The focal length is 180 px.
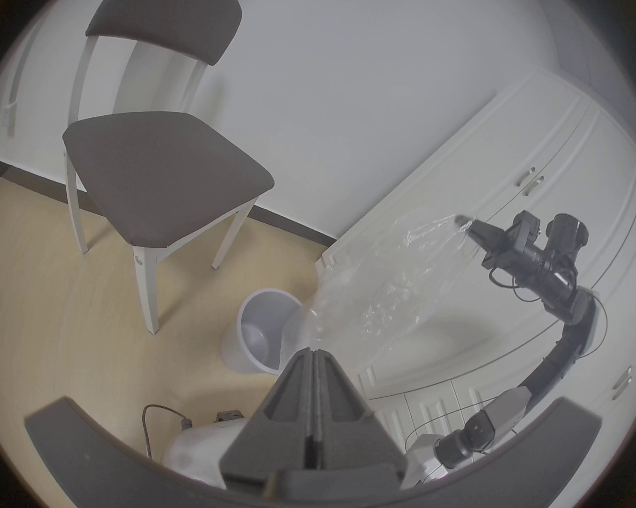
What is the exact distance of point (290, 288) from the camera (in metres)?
0.87

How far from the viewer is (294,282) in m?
0.91

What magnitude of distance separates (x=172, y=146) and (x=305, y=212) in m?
0.84

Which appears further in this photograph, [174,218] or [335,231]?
[335,231]

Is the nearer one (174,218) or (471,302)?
(174,218)

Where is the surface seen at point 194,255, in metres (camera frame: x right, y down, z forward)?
(-0.479, 0.005, 0.616)

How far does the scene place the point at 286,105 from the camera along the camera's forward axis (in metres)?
0.59

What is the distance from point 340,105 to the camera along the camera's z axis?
0.64m

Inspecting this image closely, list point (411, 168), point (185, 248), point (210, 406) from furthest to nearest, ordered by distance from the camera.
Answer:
point (411, 168), point (185, 248), point (210, 406)

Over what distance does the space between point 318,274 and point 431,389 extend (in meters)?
0.82

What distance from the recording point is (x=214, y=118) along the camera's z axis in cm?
54.4

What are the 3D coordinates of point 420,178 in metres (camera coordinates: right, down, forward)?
(0.461, -0.340, 0.717)

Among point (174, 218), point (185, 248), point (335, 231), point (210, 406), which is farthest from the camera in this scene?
point (335, 231)

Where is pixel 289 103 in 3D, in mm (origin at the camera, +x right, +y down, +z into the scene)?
(-107, -600, 589)

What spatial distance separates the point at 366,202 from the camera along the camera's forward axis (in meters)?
1.13

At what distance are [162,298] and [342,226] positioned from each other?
1092mm

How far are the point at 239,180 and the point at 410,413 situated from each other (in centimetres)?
89.5

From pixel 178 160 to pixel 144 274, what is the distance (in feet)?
0.65

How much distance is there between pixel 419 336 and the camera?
1.876ft

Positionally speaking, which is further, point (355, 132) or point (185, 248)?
point (355, 132)

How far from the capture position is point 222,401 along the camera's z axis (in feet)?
1.27

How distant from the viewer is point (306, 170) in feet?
2.80

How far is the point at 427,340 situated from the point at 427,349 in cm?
3.4
